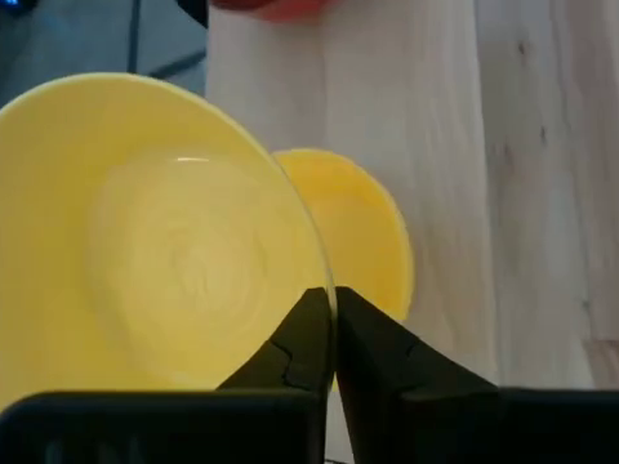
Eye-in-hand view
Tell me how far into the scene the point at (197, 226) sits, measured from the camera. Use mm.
It's roughly 136 millimetres from the lens.

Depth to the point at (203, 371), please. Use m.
About 0.141 metres from the camera.

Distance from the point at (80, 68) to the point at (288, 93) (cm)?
My estimate is 251.5 centimetres.

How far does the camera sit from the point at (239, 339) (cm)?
About 13.7 centimetres.

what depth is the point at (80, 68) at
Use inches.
The point at (80, 68) sits about 90.0 inches away.

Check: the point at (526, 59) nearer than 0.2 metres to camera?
no

